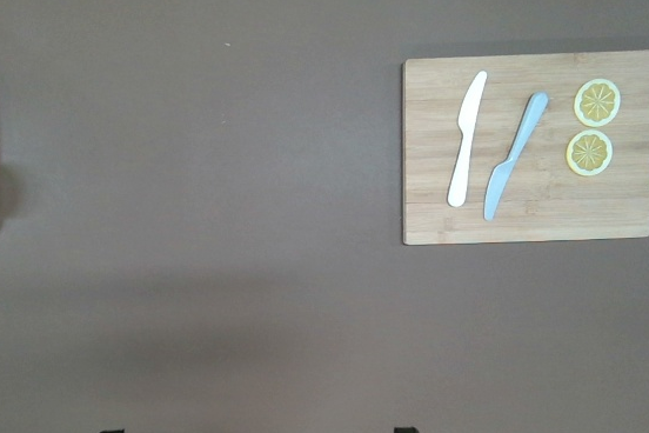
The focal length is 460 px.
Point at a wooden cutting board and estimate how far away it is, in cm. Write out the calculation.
Location: (549, 204)
Endpoints: (530, 55), (536, 240)
Size in the image = sqrt((536 - 530)**2 + (240 - 55)**2) = 185 px
True size ~ 23.8 cm
Depth = focal length * true size / size in the image = 460 * 23.8 / 185 = 59.2 cm
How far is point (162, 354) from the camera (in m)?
0.652
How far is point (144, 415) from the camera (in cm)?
66.5
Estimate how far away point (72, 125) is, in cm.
60.8
